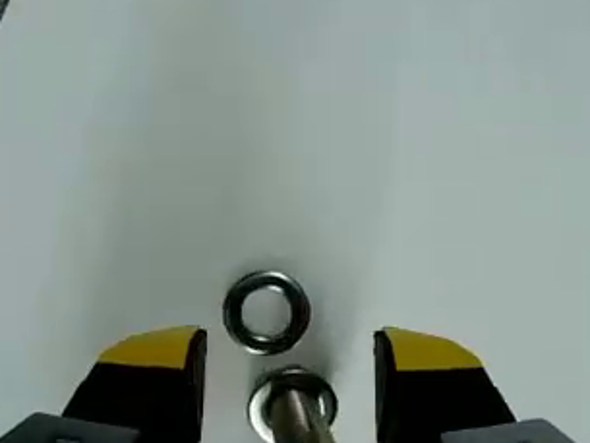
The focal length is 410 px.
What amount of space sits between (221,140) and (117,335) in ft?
0.325

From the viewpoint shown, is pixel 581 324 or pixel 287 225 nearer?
pixel 287 225

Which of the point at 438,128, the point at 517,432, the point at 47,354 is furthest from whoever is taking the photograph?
the point at 438,128

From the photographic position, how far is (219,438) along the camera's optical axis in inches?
6.58

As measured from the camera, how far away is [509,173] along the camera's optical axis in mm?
193

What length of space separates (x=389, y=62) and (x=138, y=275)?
15.4 cm

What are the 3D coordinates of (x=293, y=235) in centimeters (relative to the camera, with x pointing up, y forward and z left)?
(-0.6, 17.6, 0.1)

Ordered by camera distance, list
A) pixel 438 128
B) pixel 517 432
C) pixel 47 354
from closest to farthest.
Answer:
pixel 517 432 < pixel 47 354 < pixel 438 128

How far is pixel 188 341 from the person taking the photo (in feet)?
0.337

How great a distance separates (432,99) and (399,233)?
69mm

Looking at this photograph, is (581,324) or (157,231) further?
(581,324)

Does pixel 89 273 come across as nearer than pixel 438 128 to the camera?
Yes

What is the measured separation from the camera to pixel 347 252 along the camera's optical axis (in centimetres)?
17.9

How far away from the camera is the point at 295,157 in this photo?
6.98 inches

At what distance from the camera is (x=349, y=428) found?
176mm

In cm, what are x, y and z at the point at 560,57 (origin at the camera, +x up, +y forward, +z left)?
(9.6, 20.5, -17.2)

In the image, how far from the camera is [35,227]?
15.9 cm

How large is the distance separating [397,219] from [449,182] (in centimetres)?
3.3

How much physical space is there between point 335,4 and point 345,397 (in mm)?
191

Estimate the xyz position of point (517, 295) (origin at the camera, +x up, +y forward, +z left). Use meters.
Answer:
(-0.043, 0.191, -0.117)

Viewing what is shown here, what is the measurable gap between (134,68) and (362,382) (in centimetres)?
17.9

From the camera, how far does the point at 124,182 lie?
16.6 centimetres

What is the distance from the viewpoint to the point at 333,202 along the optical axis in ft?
0.587
